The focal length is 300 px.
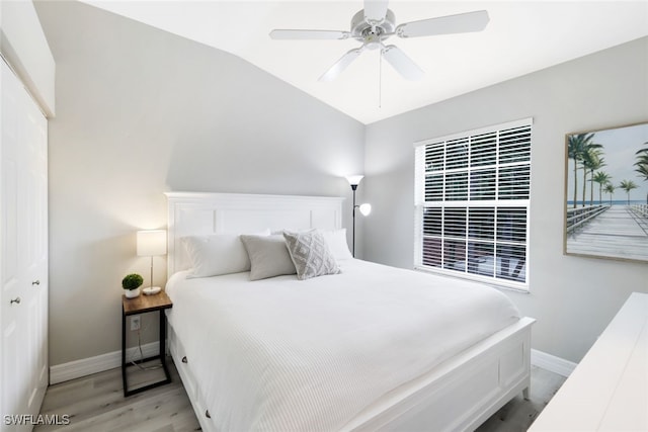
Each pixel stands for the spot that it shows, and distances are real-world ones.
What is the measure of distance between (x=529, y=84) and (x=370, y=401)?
113 inches

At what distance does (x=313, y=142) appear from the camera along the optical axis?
12.3ft

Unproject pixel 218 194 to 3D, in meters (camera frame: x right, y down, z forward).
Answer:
(-1.04, -0.21, 2.93)

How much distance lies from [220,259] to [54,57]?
6.51 feet

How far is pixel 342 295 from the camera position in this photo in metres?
1.94

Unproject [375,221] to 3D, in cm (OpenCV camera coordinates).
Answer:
(71, 7, 412)

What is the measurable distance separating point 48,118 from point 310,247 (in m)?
2.22

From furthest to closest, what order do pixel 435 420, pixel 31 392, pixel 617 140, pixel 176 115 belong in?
pixel 176 115
pixel 617 140
pixel 31 392
pixel 435 420

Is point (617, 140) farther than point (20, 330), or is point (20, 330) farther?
point (617, 140)

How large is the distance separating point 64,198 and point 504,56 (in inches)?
147

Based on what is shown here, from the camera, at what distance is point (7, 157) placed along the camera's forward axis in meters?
1.39

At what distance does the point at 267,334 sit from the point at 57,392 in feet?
6.74

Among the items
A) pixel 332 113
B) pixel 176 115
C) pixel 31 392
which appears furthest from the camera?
pixel 332 113

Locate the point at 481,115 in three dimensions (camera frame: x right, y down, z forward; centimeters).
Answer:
(156, -99, 296)

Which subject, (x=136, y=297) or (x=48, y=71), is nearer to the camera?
(x=48, y=71)

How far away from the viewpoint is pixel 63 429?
1.82 metres

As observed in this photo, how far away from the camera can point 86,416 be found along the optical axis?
194 cm

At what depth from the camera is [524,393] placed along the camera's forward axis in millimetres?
2092

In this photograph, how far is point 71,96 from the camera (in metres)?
2.34

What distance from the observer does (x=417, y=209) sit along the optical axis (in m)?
3.62

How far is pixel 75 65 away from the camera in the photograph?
2.35 meters

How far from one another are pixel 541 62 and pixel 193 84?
3084mm

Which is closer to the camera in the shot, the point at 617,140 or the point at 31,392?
the point at 31,392
